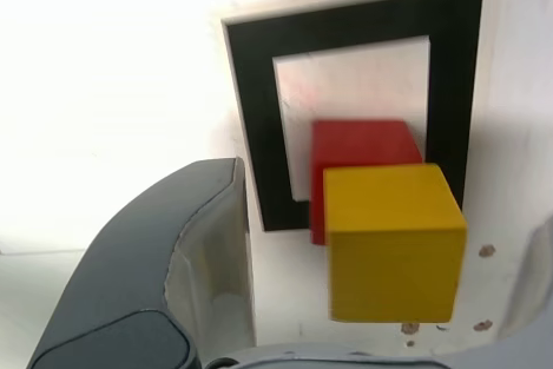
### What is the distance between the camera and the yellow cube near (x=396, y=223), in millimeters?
It's 138 millimeters away.

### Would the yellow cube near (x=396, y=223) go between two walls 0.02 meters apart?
No

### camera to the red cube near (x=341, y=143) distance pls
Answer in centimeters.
Around 18.4 centimeters.

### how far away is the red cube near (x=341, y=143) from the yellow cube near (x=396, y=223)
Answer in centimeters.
Roughly 5.5 centimeters.

